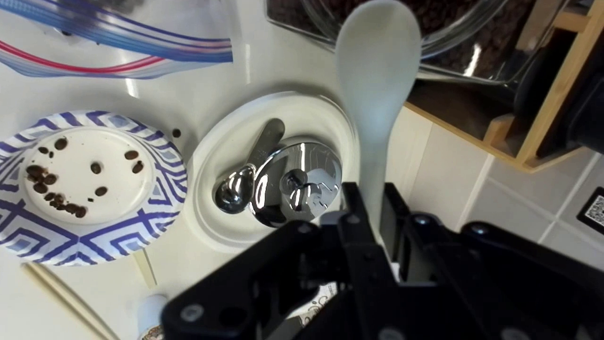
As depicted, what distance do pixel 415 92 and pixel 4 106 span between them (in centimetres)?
41.2

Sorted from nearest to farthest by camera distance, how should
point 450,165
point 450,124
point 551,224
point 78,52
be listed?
point 78,52 → point 450,124 → point 551,224 → point 450,165

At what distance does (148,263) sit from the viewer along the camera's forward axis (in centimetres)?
39.6

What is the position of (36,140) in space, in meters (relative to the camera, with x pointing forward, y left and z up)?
(0.256, 0.199, 0.023)

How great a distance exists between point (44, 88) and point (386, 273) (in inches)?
11.26

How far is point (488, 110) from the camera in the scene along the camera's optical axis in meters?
0.406

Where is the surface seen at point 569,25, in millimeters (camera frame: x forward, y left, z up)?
(256, -196, 108)

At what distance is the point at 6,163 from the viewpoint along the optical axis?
24.6cm

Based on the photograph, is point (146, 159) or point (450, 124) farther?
point (450, 124)

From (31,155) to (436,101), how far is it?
415 millimetres

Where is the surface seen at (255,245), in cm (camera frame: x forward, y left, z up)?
(11.1, 1.6, -2.4)

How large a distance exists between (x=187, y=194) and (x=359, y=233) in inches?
10.70

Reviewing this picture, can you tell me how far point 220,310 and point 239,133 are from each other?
0.961 feet

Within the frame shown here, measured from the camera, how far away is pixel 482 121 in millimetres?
384

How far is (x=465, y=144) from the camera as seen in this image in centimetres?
50.4

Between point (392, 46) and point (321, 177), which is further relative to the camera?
point (321, 177)

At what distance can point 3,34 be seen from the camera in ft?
0.749

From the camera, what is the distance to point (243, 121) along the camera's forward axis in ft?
1.143

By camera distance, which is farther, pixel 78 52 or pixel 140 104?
pixel 140 104

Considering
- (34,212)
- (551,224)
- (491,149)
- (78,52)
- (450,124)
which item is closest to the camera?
(78,52)

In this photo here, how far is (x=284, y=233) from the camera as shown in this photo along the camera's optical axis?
118mm

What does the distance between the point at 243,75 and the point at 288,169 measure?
12.2 cm

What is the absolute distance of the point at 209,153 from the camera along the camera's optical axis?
1.112 feet
